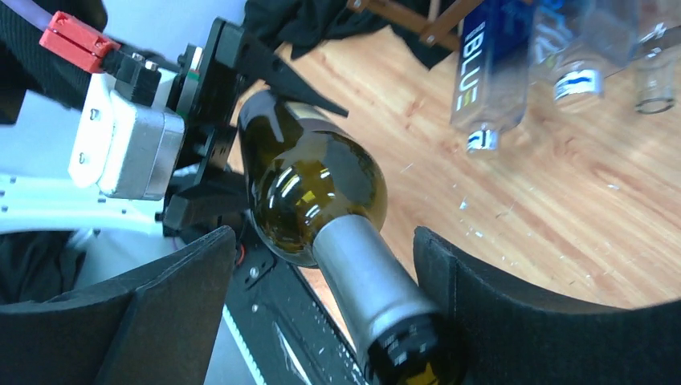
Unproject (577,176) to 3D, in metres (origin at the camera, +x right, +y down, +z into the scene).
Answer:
(0.281, -0.016, 0.400)

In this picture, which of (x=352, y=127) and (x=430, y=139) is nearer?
(x=430, y=139)

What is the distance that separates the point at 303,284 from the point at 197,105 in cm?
34.6

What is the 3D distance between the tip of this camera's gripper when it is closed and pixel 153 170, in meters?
0.080

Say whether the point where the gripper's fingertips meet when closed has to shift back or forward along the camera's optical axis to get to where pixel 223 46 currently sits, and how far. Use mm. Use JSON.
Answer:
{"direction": "forward", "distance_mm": 38}

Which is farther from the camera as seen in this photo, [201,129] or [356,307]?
[201,129]

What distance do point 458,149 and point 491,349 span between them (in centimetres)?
42.5

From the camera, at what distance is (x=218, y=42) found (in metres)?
0.187

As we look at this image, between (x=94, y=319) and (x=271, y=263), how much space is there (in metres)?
0.463

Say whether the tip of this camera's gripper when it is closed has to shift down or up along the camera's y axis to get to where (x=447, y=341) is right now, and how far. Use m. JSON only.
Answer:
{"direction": "down", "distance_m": 0.020}

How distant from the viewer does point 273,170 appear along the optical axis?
0.551ft

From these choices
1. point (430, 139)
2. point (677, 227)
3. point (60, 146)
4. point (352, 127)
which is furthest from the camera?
point (60, 146)

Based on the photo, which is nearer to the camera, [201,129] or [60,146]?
[201,129]

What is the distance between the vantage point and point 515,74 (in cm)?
38.2

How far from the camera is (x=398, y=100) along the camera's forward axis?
0.533 metres

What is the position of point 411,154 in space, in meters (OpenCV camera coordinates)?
(0.106, -0.051, 0.494)

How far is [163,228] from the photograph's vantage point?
435mm

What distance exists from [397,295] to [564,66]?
29.8 centimetres

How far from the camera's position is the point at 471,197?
1.445 ft

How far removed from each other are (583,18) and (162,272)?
0.348 m

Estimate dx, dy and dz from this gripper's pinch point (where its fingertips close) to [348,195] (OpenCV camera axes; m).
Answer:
(0.011, -0.017, 0.002)

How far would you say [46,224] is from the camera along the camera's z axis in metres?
0.386

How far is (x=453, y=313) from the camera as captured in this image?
9.9 cm

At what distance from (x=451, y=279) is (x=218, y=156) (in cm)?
20.4

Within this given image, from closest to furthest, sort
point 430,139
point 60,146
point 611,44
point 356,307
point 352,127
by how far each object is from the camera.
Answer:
1. point 356,307
2. point 611,44
3. point 430,139
4. point 352,127
5. point 60,146

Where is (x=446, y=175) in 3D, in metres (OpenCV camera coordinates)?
(0.147, -0.020, 0.463)

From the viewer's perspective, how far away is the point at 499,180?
434mm
